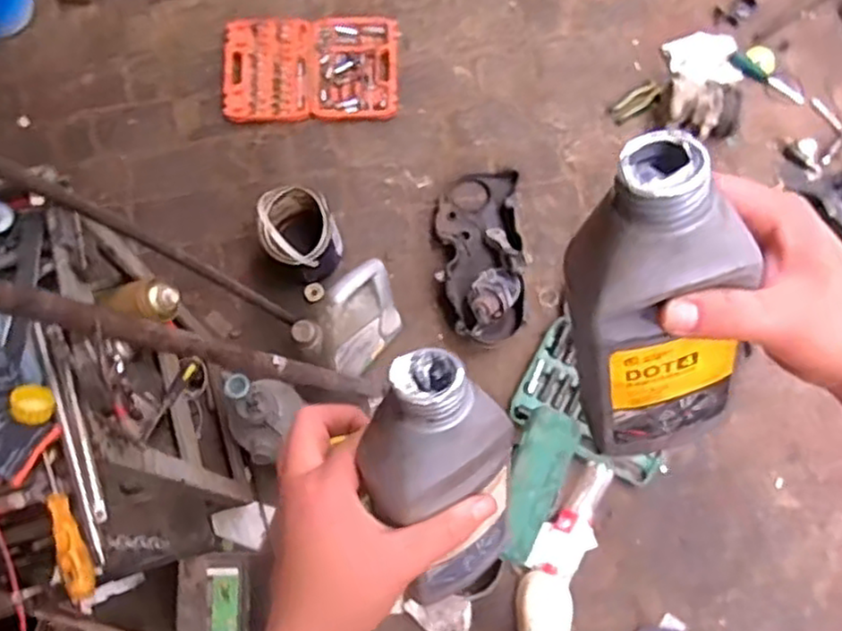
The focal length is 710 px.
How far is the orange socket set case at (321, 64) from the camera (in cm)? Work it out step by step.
Endpoints: (221, 74), (398, 71)
Real size ≈ 38.4 cm
Apparent size = sqrt((398 - 221)^2 + (74 - 71)^2) = 177 px
Distance from the camera = focal length * real size / apparent size = 710 * 38.4 / 177 = 154.0 cm
